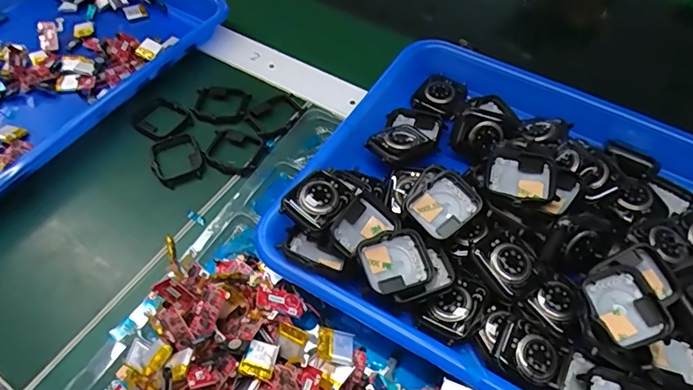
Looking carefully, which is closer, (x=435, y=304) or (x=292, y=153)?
(x=435, y=304)

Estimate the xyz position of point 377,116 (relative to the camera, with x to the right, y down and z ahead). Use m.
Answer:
(0.024, -0.060, 0.371)

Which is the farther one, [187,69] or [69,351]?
[187,69]

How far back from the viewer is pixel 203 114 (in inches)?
16.29

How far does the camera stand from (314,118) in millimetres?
405

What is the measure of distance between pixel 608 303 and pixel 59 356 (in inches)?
12.99

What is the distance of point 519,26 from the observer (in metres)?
1.125

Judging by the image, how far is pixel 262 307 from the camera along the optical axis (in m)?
0.281

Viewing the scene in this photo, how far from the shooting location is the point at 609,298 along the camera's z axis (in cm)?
27.2

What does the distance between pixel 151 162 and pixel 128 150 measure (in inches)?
1.26

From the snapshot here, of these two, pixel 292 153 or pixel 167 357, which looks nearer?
pixel 167 357

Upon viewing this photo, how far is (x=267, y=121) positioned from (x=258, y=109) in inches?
0.55

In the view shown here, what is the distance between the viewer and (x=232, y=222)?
1.133 ft

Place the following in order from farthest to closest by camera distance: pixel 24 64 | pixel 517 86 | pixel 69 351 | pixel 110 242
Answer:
pixel 24 64 > pixel 517 86 > pixel 110 242 > pixel 69 351

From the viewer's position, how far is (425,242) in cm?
29.8

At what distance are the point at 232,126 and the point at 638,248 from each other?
303 millimetres

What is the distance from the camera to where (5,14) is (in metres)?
0.494

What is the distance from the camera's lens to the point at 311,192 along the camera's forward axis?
309 mm

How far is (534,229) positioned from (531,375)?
88 mm

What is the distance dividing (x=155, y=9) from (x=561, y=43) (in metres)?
0.867

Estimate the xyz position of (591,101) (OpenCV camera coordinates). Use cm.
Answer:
(19.5, -7.4, 38.9)

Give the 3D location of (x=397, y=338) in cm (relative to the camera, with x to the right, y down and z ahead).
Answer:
(2.8, 7.9, 26.8)

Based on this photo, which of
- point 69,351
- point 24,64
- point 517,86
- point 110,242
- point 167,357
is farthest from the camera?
point 24,64
